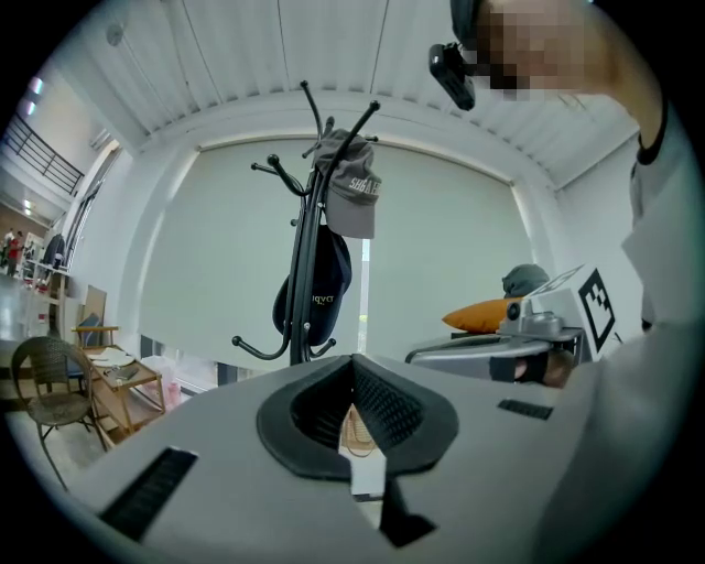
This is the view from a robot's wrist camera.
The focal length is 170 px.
Query: Range to the rack seen at column 304, row 253?
Result: 310 millimetres
Query: Taking the surface at column 389, row 339 as the closer one, how much farther is the surface at column 231, row 161?
Result: 193 millimetres
Query: At what distance from the camera does the surface at column 283, row 269 appear?
Result: 926 millimetres
Query: what's the real distance the rack seen at column 304, row 253 to the surface at column 389, row 339
Result: 767 millimetres
